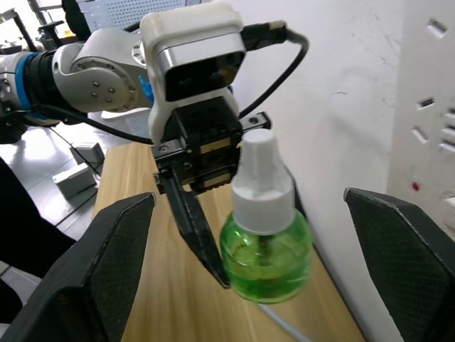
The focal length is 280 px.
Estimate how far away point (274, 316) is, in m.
0.277
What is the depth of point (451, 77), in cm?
9.7
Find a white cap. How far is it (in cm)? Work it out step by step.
Position in the image: (263, 188)
Endpoints: (260, 129), (265, 234)
Apparent span = √((265 - 260)² + (234 - 129)²) = 105 px
Physical span ≈ 4.4 cm
Depth = focal length · physical span / apparent span = 280 · 4.4 / 105 = 11.7 cm
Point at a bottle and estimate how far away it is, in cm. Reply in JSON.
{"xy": [266, 241], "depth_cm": 11.9}
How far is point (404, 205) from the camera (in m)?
0.078
